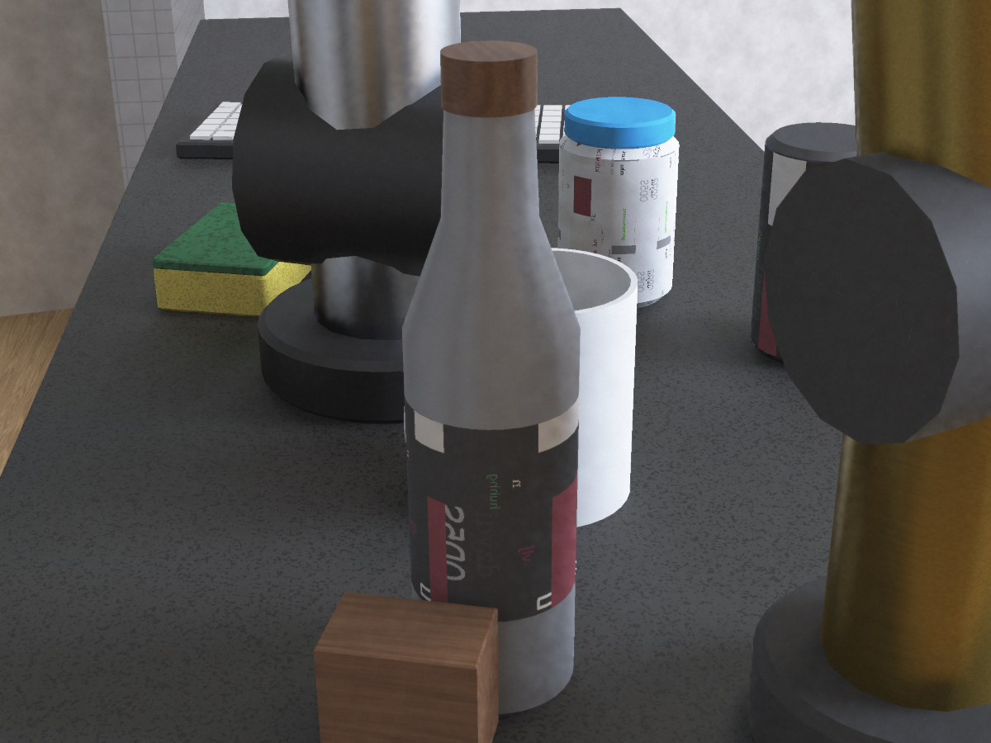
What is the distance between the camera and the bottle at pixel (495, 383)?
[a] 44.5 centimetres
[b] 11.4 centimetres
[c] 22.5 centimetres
a
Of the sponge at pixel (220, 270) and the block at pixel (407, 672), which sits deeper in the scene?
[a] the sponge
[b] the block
a
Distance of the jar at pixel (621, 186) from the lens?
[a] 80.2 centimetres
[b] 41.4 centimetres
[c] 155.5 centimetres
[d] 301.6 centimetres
a
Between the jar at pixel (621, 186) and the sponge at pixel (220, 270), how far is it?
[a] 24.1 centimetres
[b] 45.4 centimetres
a
